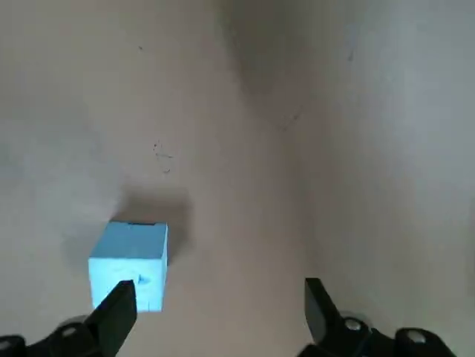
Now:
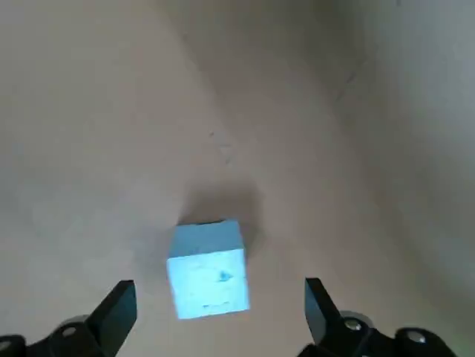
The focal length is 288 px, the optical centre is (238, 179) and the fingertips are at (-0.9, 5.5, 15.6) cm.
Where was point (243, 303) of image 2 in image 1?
[157, 305]
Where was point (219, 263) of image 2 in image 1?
[139, 268]
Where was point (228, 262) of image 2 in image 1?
[147, 268]
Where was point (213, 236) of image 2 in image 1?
[139, 240]
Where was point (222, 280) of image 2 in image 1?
[140, 282]
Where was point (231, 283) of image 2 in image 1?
[148, 287]
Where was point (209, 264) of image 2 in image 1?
[129, 268]
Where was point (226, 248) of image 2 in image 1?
[148, 255]
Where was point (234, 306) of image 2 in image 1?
[148, 306]
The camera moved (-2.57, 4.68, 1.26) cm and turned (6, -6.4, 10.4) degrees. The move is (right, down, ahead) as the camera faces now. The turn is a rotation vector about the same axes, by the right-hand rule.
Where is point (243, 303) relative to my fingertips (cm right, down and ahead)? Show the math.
In image 1: (157, 305)
Lens distortion: small
Without the rotation = (157, 305) rotated by (-6, 6.4, -10.4) degrees = (215, 350)
Parallax in y = 350 - 303 = 47 px
Pixels from centre = 350 - 179 = 171 px
Depth = (focal length × move down - pixels from centre × move ahead) / parallax = (288 × 4.68 - 171 × 1.26) / 47 = (1347.84 - 215.46) / 47 = 1132.38 / 47 = 24.1 cm
Right of the camera = (x - centre x) × depth / focal length = (243 - 238) × 24.1 / 288 = 0.4 cm
Down from the camera = (y - centre y) × depth / focal length = (303 - 179) × 24.1 / 288 = 10.4 cm
Offset = (right, down, depth) - fingertips = (0.4, 10.4, 24.1) - (-0.9, 5.5, 15.6) = (1.3, 4.9, 8.5) cm
If I closed now, would that point be between the fingertips? no
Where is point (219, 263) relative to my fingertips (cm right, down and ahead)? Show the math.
In image 1: (139, 268)
Lens distortion: small
Without the rotation = (139, 268) rotated by (-6, 6.4, -10.4) degrees = (191, 313)
Parallax in y = 313 - 263 = 50 px
Pixels from centre = 313 - 179 = 134 px
Depth = (focal length × move down - pixels from centre × move ahead) / parallax = (288 × 4.68 - 134 × 1.26) / 50 = (1347.84 - 168.84) / 50 = 1179 / 50 = 23.6 cm
Right of the camera = (x - centre x) × depth / focal length = (219 - 238) × 23.6 / 288 = -1.6 cm
Down from the camera = (y - centre y) × depth / focal length = (263 - 179) × 23.6 / 288 = 6.9 cm
Offset = (right, down, depth) - fingertips = (-1.6, 6.9, 23.6) - (-0.9, 5.5, 15.6) = (-0.7, 1.4, 8.0) cm
If I closed now, would that point be between the fingertips? no
